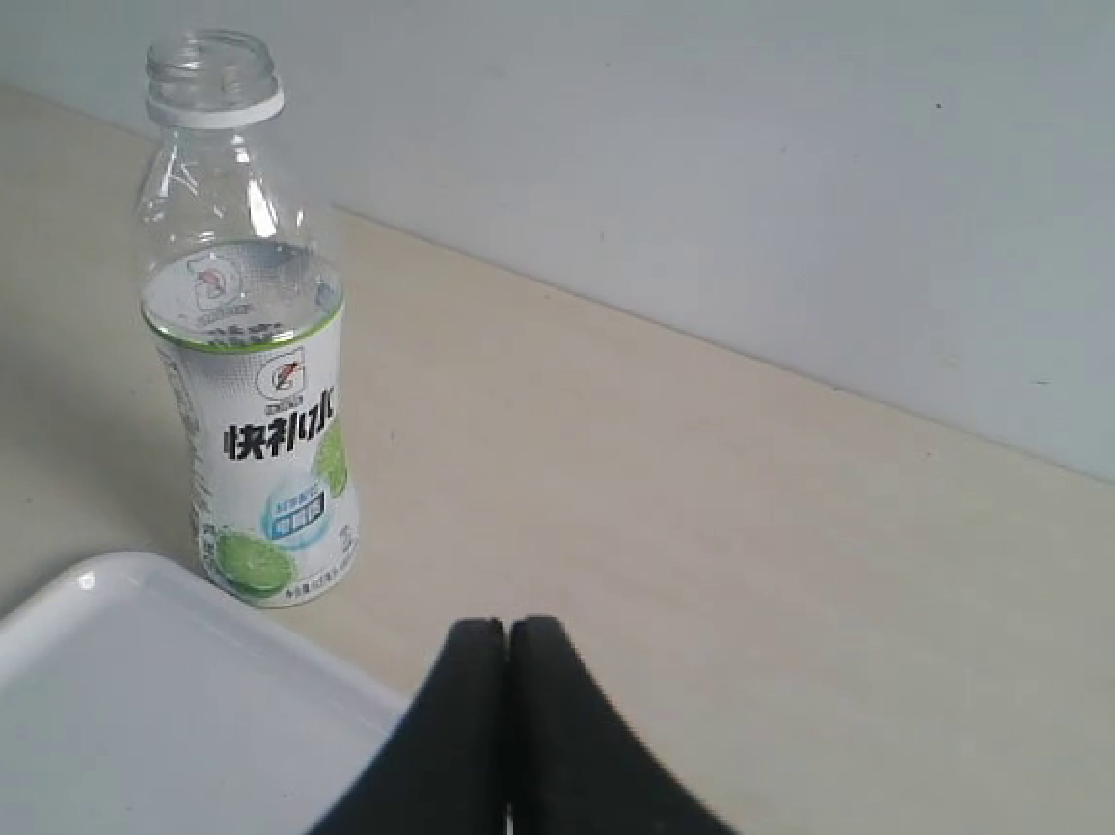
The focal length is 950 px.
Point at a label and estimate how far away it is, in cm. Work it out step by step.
Position in the image: (276, 511)
Opposite edges: (194, 477), (344, 449)
Size in the image = √((344 − 194)² + (477 − 449)²) = 153 px
Actual size ≈ 5.5 cm
Depth = focal length × actual size ÷ size in the image = 950 × 5.5 ÷ 153 = 34.2 cm
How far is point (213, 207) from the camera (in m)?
0.268
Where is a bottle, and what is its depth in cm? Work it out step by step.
Position in the image: (242, 290)
Opposite edges: (157, 337), (341, 295)
Size in the image = √((341 − 157)² + (337 − 295)²) = 189 px
Actual size ≈ 5.8 cm
Depth = focal length × actual size ÷ size in the image = 950 × 5.8 ÷ 189 = 29.2 cm
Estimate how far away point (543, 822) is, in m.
0.077
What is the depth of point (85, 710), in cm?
35.9
